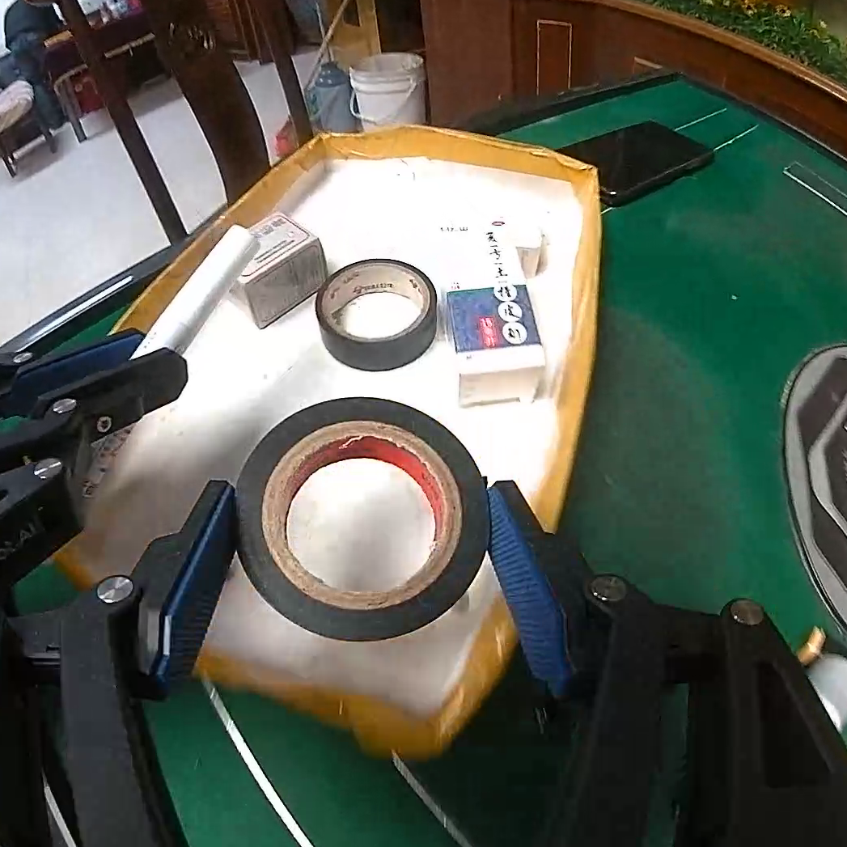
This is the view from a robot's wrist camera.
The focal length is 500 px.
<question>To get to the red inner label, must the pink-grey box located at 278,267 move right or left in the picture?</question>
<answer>right</answer>
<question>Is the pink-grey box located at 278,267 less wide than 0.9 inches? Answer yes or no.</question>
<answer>no</answer>
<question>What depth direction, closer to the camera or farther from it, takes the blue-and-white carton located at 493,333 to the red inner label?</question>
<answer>closer</answer>
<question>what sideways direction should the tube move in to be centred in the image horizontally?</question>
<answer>right</answer>
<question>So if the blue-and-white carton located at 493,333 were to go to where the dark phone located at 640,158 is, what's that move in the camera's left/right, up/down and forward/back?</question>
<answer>right by 7 inches; up by 6 inches; forward by 5 inches</answer>
